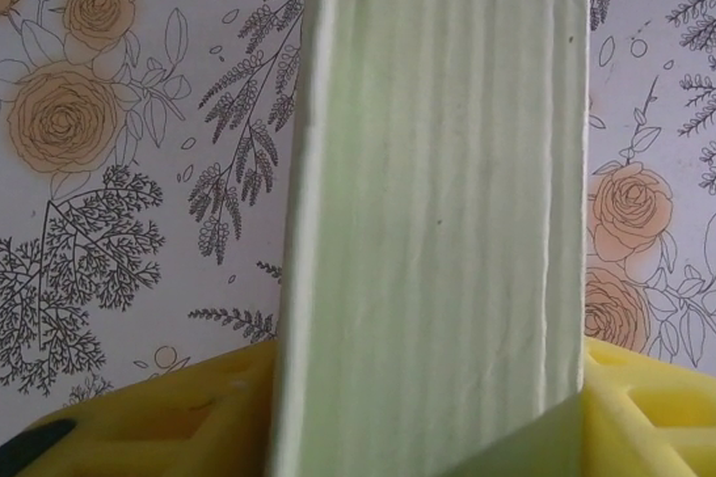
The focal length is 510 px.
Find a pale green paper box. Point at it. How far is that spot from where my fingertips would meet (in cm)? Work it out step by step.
Where the fingertips would meet: pixel (422, 361), depth ≈ 9.4 cm
Pale green paper box: pixel (432, 308), depth ≈ 6.6 cm
Forward = object depth - fingertip depth = 6.6 - 9.4 = -2.8 cm
Right of the fingertips ≈ 0.1 cm
Down from the fingertips ≈ -1.7 cm
Total distance = √(forward² + right² + down²) = √((-2.8)² + 0.1² + (-1.7)²) = 3.3 cm
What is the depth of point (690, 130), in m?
0.174
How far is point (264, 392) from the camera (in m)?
0.074
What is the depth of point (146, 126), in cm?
17.8
